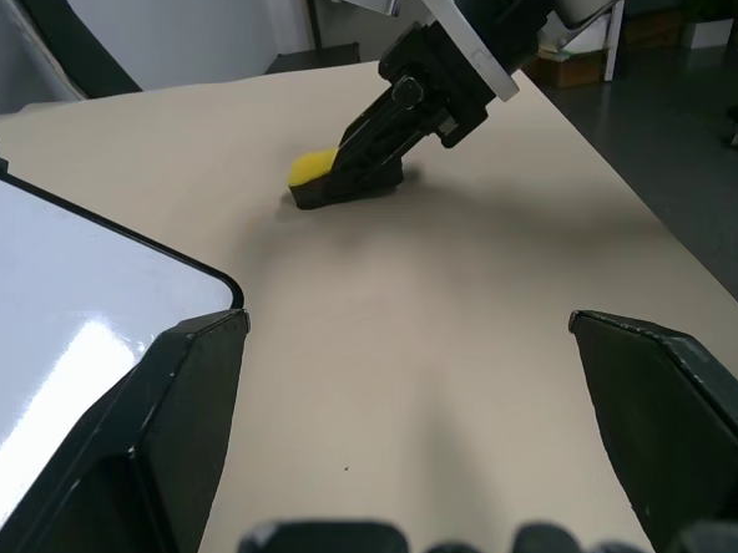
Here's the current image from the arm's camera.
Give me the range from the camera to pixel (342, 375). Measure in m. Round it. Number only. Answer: 0.19
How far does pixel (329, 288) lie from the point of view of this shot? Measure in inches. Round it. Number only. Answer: 9
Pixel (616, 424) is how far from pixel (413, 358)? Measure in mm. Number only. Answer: 114
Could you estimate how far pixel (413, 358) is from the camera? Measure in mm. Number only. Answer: 195
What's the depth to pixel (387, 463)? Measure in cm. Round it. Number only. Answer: 16
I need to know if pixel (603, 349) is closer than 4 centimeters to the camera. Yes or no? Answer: No.
